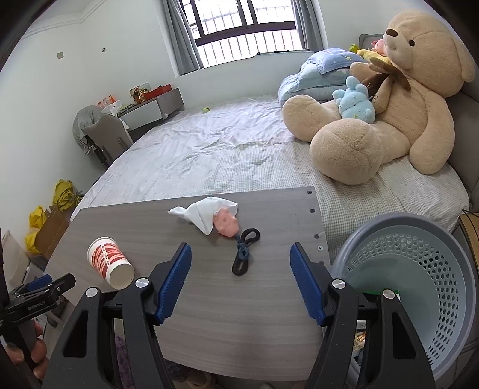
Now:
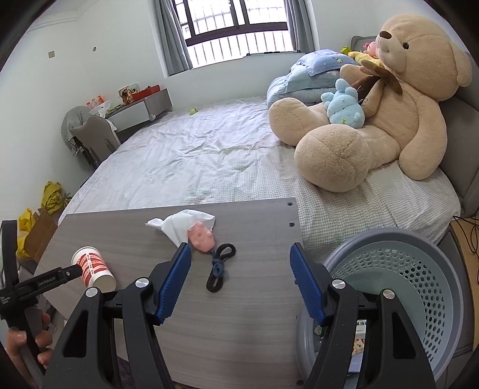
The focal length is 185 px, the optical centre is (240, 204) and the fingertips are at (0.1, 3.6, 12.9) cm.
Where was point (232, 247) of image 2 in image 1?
[257, 232]
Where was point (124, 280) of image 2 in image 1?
[142, 268]
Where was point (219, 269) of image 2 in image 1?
[245, 252]
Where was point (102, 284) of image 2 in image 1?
[118, 274]
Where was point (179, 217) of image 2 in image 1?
[204, 204]
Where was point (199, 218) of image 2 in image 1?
[224, 204]
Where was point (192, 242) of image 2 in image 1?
[217, 227]
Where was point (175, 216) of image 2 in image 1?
[200, 203]
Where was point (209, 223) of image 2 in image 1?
[233, 209]
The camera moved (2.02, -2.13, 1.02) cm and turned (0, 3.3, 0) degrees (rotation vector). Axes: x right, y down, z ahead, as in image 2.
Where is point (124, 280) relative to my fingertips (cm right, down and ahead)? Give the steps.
In image 1: (142, 268)
Lens distortion: too large to triangulate
Estimated depth ≈ 25.3 cm
Right of the camera ≈ -20.2 cm
Down from the camera ≈ 13.3 cm
Offset = (right, down, depth) - fingertips = (-20.2, 13.3, 25.3) - (0.1, 3.6, 12.9) = (-20.3, 9.7, 12.4) cm
Between the fingers? no
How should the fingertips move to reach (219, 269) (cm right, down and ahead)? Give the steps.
In image 1: (245, 252)
Lens distortion: too large to triangulate
Estimated depth ≈ 23.2 cm
Right of the camera ≈ -2.7 cm
Down from the camera ≈ 8.6 cm
Offset = (right, down, depth) - fingertips = (-2.7, 8.6, 23.2) - (0.1, 3.6, 12.9) = (-2.8, 5.0, 10.3) cm
Between the fingers? no
